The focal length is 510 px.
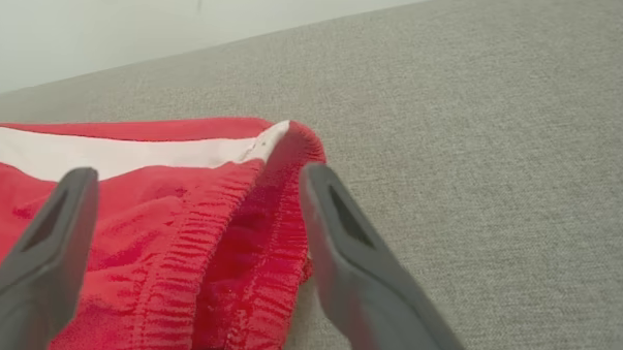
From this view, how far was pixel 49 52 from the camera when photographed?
639 mm

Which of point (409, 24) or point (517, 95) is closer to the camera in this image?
point (517, 95)

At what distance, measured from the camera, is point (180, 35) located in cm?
63.7

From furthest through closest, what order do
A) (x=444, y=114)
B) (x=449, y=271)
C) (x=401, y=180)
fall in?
(x=444, y=114) > (x=401, y=180) > (x=449, y=271)

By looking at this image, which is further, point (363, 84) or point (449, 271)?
point (363, 84)

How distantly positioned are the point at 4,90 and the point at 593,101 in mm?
699

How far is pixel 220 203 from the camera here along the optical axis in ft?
0.56

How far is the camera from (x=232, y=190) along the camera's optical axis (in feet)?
0.57

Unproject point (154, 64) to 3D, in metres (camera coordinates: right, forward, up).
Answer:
(-0.143, 0.448, 0.102)

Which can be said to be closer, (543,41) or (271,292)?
(271,292)

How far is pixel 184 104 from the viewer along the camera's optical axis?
356mm

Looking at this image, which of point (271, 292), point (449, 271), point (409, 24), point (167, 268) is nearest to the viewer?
point (167, 268)

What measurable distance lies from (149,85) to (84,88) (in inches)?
3.03

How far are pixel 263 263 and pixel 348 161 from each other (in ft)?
0.31

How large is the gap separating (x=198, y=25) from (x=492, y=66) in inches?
16.17

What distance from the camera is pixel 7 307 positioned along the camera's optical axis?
69 millimetres

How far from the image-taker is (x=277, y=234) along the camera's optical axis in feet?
0.65

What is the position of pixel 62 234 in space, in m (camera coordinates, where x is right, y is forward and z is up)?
(-0.044, 0.084, -0.011)

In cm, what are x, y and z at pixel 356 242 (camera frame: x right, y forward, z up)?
(0.8, 9.2, -1.2)

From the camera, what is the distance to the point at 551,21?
1.222 feet

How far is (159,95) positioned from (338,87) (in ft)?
0.46

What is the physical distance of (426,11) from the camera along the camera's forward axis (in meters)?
0.43
